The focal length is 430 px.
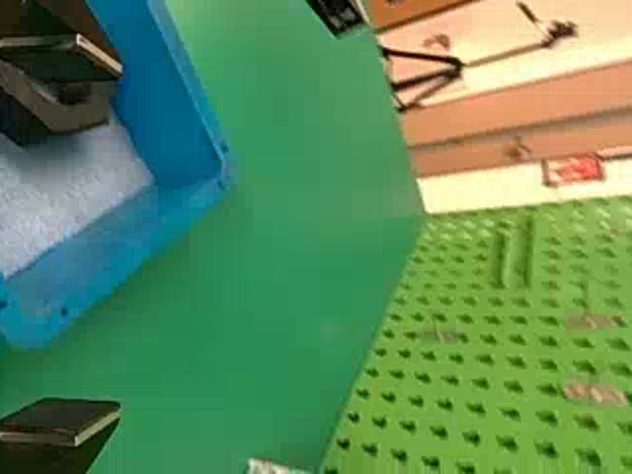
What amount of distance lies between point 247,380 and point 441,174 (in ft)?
4.275

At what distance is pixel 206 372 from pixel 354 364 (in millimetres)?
366

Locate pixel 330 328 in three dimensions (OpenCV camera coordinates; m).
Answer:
(0.026, 0.158, 0.732)

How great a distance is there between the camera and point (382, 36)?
257.0cm

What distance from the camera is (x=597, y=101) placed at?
1678 mm

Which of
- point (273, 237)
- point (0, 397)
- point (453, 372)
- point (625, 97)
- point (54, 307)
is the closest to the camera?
point (54, 307)

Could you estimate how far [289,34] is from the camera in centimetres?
68.0

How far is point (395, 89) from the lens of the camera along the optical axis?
134.3 cm

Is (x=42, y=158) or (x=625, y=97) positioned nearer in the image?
(x=42, y=158)

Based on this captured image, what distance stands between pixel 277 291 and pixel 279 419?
0.182 meters

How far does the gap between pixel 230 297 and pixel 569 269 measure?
679mm

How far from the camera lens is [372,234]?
2.913ft

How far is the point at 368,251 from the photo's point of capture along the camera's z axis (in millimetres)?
871

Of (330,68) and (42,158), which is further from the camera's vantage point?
(330,68)

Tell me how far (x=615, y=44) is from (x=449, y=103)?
743mm

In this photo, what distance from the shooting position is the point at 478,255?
977mm

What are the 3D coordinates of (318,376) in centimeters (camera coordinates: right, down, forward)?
(0.5, 22.7, 69.3)

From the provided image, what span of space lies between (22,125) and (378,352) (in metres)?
0.700

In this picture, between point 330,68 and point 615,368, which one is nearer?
point 615,368

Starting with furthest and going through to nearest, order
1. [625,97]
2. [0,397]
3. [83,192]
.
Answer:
[625,97]
[83,192]
[0,397]

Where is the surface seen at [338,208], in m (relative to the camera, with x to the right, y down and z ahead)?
(0.042, -0.052, 0.777)

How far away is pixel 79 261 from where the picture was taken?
31.6 cm

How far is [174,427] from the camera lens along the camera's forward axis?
0.457 meters
